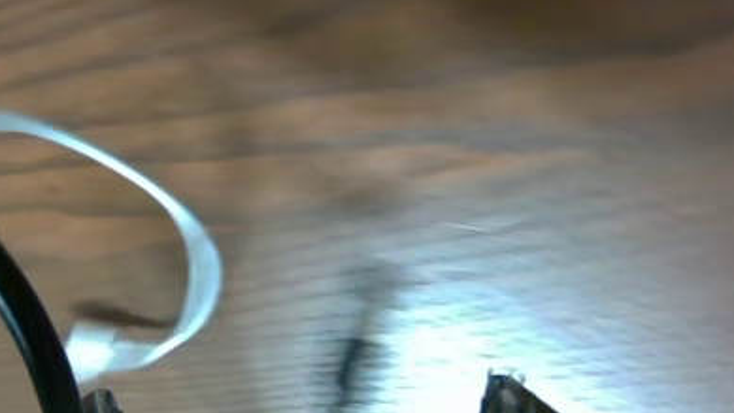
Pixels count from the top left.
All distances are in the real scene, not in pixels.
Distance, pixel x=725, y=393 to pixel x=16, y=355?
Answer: About 23.0 cm, straight-line.
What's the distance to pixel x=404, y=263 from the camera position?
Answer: Somewhere near 17.6 cm.
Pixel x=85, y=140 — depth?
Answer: The depth is 19.0 cm.
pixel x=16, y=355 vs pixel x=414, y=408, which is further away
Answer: That's pixel x=16, y=355.
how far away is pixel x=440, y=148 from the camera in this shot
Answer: I'd estimate 16.7 cm.
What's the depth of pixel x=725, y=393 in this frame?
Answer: Its depth is about 16.6 cm.
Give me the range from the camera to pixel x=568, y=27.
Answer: Approximately 15.5 cm.
